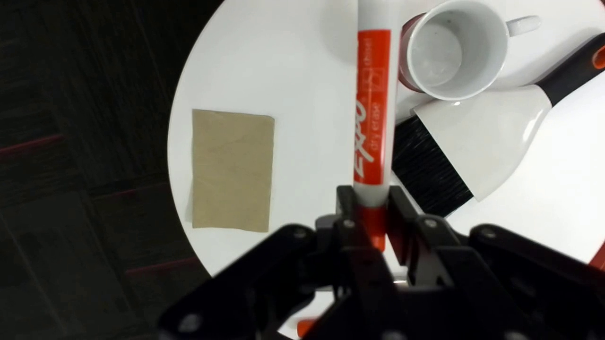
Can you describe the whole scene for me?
A black robotic gripper is holding a red and white marker over a round white table. On the table are a brown rectangular piece of material, a white cup and a brush with black bristles. The floor beyond the table is dark.
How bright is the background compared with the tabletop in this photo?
The white tabletop is brightly lit, while the floor on the left is very dark.
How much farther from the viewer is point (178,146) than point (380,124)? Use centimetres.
30.7
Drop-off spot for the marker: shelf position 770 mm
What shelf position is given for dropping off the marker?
770 mm
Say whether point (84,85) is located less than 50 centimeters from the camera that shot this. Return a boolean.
False
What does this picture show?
A black gripper holds a red and white Expo dry erase marker above a round white table with a few household items on it.
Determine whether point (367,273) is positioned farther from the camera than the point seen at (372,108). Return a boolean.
False
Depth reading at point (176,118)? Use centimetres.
43.7
